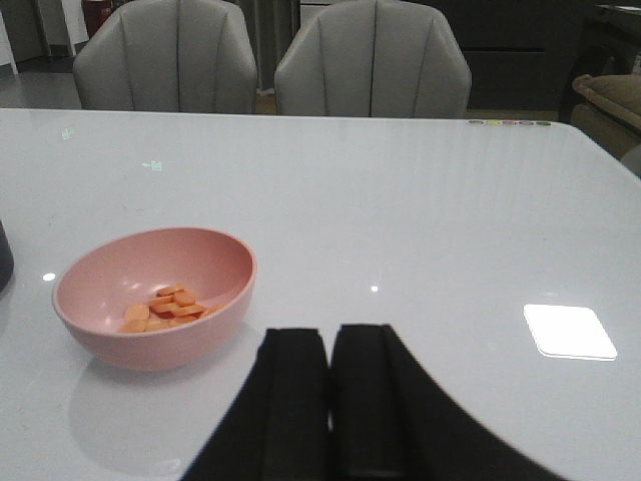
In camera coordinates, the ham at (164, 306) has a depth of 15 inches.
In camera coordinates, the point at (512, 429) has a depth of 12 inches.
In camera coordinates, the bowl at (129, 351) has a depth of 12 inches.
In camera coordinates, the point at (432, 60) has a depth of 44 inches.
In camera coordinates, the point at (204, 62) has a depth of 48 inches.
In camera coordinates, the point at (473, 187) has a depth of 24 inches.
